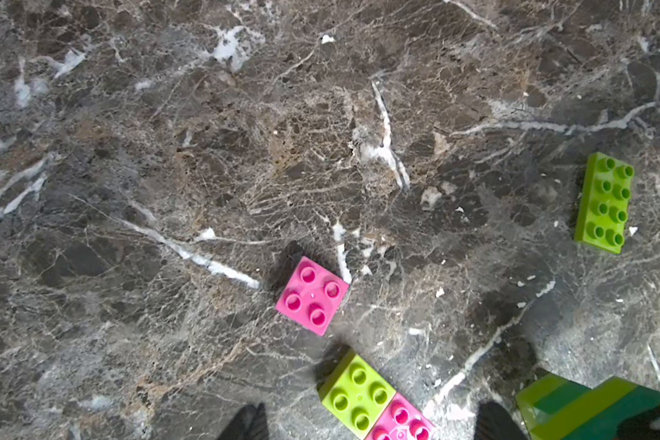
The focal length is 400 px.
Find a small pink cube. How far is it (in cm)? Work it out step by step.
Location: (316, 288)
Endpoints: (288, 282), (336, 309)
Span in the image = sqrt((336 - 288)^2 + (309 - 282)^2) = 55 px
True span ≈ 3.1 cm
Depth = focal length * true span / span in the image = 400 * 3.1 / 55 = 22.5 cm
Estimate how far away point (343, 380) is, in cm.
22.8
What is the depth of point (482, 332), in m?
0.270
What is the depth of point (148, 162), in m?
0.240
